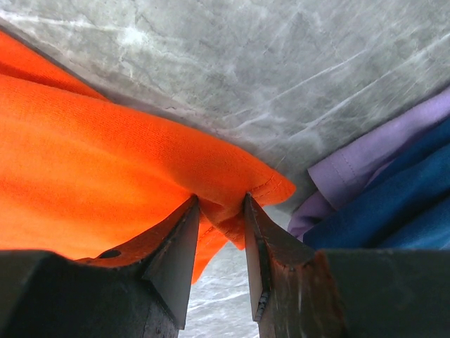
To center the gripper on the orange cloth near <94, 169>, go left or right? Left.
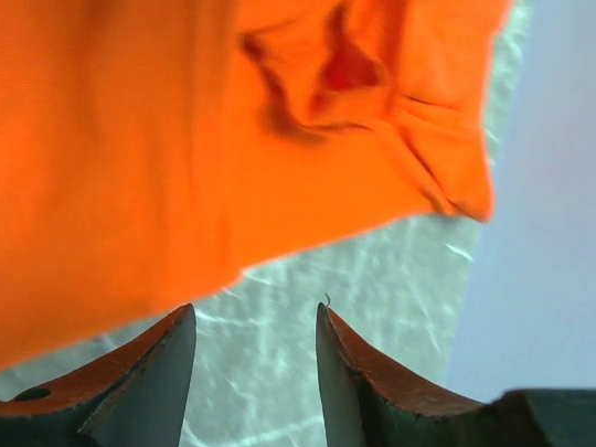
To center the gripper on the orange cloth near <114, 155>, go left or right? Left.
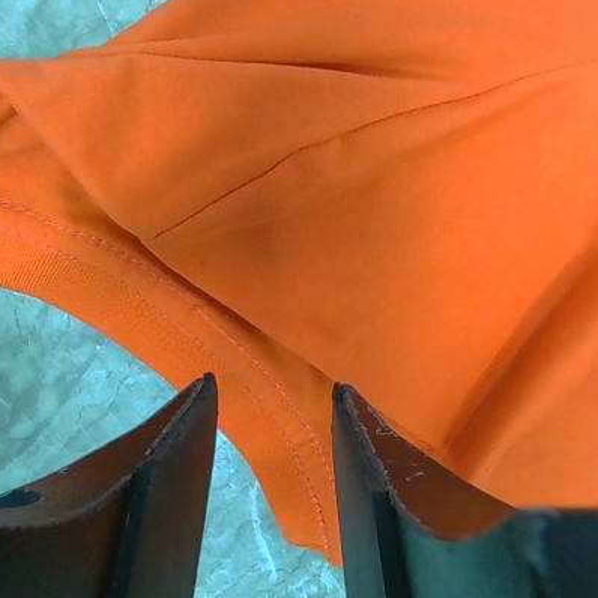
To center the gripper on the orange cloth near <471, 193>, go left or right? Right.
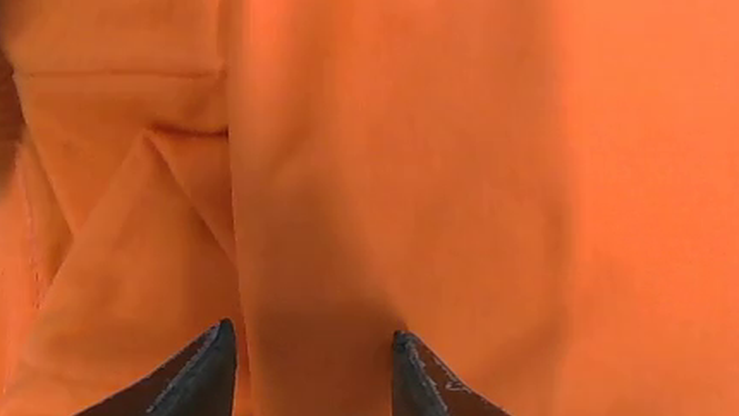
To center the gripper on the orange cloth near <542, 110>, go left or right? Right.
